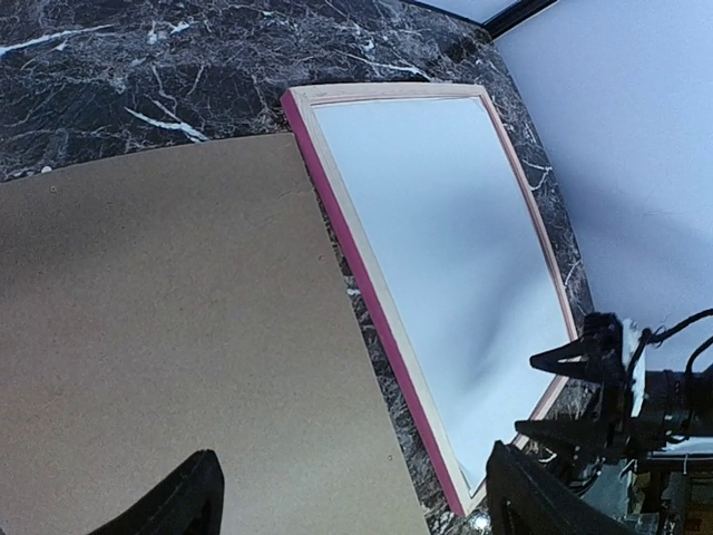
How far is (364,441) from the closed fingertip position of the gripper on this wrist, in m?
0.213

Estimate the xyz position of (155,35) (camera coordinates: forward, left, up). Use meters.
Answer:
(0.249, 0.159, 0.194)

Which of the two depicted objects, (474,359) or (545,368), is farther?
(474,359)

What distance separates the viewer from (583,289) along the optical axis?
591 mm

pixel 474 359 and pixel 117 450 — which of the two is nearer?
pixel 117 450

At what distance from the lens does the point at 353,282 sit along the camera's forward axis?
316mm

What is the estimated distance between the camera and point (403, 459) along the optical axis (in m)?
0.306

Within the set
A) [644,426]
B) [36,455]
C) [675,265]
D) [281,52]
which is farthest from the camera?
[675,265]

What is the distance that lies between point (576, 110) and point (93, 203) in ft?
2.499

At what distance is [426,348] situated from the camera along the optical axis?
0.343 metres

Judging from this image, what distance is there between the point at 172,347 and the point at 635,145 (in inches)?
29.54

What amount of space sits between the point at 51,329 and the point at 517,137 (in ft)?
2.086

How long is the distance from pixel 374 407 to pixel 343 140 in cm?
23.2

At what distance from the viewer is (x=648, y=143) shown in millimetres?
506

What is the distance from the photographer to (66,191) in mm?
199

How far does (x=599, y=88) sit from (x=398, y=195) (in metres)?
0.527

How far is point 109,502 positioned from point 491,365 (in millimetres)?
377

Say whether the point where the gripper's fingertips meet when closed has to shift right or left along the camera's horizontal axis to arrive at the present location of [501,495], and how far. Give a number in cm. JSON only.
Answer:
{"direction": "right", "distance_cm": 3.8}

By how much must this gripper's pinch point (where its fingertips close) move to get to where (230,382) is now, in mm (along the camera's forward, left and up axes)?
(147, 80, -22)

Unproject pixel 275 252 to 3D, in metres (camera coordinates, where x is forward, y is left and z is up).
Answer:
(0.277, 0.052, 0.012)

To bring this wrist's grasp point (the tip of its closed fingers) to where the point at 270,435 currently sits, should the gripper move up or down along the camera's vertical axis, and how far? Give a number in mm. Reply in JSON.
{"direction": "down", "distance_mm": 62}

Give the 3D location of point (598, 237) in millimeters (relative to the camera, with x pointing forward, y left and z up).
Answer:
(632, -490, 60)

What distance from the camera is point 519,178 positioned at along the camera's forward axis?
0.502 m

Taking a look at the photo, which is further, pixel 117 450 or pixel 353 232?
pixel 353 232

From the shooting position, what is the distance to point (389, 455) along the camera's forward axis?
11.74 inches

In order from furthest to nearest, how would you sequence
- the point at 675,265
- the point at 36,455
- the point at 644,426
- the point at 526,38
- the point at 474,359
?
the point at 526,38
the point at 675,265
the point at 474,359
the point at 644,426
the point at 36,455

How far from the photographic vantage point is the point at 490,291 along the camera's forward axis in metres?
0.414
